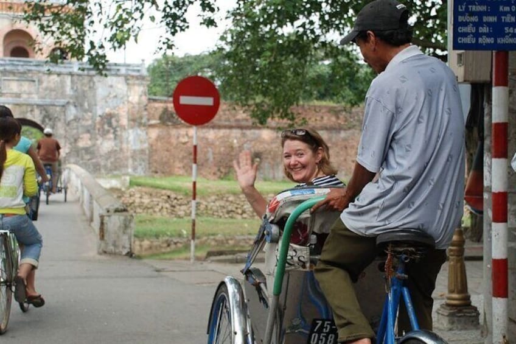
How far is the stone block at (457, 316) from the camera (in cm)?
738.7
